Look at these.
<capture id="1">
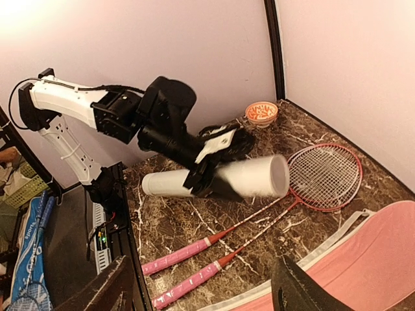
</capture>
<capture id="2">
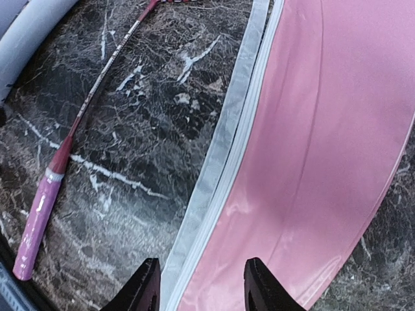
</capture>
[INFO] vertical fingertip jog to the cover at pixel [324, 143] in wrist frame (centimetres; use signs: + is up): 2.2
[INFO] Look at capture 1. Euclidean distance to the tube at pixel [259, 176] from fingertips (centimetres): 25.5
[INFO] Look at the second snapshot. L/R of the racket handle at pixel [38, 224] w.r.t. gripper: left
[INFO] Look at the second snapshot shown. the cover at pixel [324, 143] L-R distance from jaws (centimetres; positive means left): -10.8
